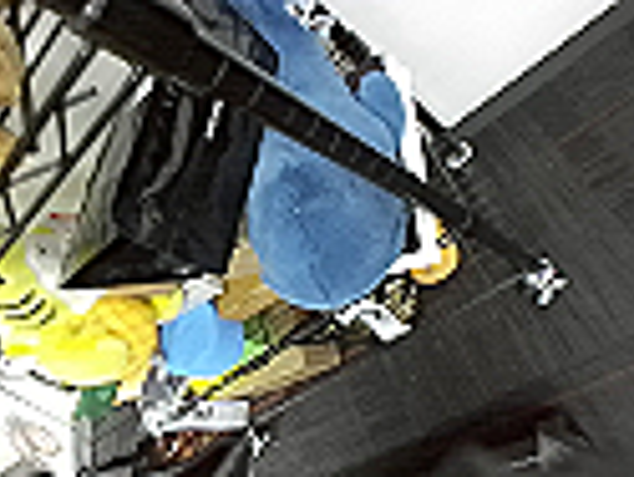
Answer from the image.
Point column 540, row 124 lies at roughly 43 inches from the camera.
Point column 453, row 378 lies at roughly 42 inches from the camera.
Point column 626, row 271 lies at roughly 36 inches from the camera.
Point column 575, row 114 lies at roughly 41 inches from the camera.
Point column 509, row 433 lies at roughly 38 inches from the camera.
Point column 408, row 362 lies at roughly 45 inches from the camera.
